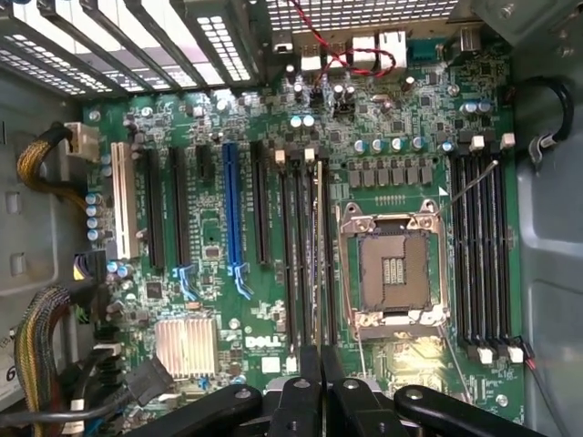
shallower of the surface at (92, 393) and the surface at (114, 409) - the surface at (114, 409)
